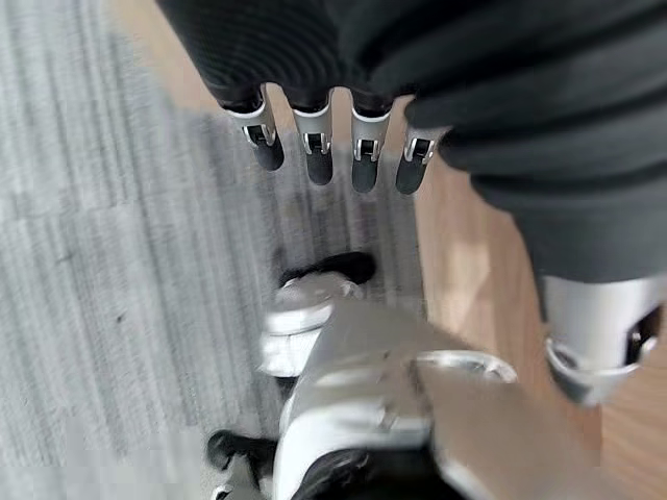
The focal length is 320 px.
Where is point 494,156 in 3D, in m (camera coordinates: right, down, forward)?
(0.038, -0.028, 0.081)

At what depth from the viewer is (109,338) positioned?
0.566m

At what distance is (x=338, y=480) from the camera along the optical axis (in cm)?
9.5

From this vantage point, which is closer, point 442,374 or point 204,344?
point 442,374

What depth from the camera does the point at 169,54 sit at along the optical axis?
1.152 ft

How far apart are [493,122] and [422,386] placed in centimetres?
7.8

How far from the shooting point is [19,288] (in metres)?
0.535

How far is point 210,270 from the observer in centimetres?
58.5

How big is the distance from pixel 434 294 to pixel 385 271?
0.105 m

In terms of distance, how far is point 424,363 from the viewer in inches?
4.56

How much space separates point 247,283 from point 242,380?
0.183 m

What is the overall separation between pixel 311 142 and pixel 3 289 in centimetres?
66.4

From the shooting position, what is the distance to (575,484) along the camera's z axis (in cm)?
8.2

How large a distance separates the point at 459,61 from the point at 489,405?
9.3 centimetres

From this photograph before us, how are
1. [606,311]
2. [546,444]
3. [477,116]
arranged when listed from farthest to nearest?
[606,311] → [546,444] → [477,116]

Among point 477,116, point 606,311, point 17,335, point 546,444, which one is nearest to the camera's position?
point 477,116

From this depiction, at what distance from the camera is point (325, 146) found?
0.160 m

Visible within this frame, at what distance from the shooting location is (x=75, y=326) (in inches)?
21.84

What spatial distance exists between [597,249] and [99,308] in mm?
678

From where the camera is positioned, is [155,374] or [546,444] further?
[155,374]

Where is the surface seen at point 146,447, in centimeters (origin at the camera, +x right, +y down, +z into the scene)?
(-35.1, 32.4, 58.9)

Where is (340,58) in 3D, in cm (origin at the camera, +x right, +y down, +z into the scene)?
(0.0, -4.5, 7.1)
